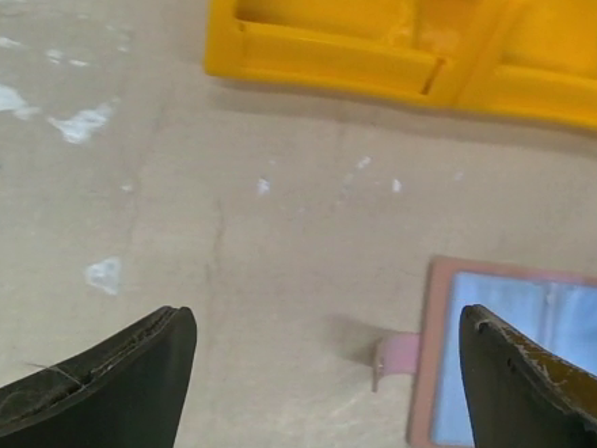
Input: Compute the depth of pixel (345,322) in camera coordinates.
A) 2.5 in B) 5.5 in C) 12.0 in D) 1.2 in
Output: C) 12.0 in
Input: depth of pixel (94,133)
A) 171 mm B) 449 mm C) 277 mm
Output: C) 277 mm
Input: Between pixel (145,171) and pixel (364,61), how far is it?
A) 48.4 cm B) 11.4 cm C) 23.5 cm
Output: B) 11.4 cm
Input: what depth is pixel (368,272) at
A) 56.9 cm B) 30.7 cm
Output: B) 30.7 cm
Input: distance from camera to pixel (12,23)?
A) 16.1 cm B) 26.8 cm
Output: B) 26.8 cm
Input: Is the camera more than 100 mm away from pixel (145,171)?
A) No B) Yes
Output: B) Yes
